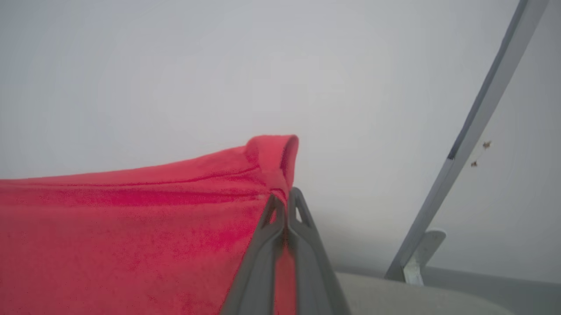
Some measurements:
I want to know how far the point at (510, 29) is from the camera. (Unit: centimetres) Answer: Its depth is about 22.3 centimetres.
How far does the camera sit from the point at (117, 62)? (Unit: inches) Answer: Maybe 12.3 inches.
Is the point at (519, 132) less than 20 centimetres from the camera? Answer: no
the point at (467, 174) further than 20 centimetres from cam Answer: yes
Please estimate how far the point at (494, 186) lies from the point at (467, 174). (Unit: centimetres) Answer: ~5.7 centimetres
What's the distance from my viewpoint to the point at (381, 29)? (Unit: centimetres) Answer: It's about 23.3 centimetres away.
